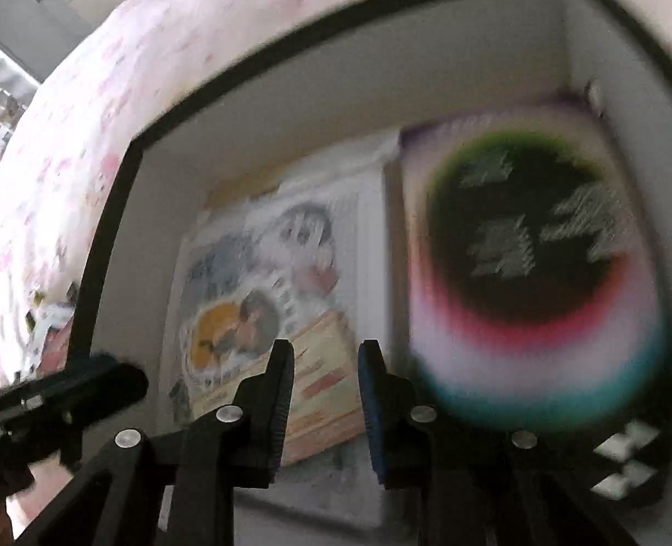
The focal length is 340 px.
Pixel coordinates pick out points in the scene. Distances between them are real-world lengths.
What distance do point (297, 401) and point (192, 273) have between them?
126 millimetres

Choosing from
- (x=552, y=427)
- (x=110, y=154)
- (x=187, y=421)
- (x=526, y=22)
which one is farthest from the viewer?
(x=110, y=154)

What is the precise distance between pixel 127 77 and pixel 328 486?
0.675 metres

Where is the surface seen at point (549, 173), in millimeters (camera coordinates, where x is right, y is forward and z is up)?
(90, 117, 41)

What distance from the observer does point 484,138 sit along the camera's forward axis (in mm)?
138

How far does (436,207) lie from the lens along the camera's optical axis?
0.142 m

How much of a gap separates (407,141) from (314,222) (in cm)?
6.4

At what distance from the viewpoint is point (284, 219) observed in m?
0.186

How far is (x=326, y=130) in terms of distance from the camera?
200mm

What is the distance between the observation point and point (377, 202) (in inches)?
6.26

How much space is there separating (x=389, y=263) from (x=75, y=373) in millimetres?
171

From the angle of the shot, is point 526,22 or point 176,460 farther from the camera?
point 526,22

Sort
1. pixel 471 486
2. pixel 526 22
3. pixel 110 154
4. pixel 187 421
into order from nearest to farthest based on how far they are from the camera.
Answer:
pixel 471 486 < pixel 526 22 < pixel 187 421 < pixel 110 154

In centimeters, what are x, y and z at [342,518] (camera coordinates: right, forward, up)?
(0.4, 11.9, -10.7)

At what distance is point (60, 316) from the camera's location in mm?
272

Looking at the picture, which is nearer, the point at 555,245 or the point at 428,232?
the point at 555,245

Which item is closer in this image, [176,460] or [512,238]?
[176,460]

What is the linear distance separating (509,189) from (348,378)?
0.342ft

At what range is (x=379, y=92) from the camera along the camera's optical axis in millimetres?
169

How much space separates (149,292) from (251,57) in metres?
0.172

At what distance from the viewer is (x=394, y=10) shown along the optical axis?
12.2cm

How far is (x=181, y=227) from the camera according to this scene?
251 mm

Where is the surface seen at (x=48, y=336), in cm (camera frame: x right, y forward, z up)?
(-30.8, 26.2, -7.3)
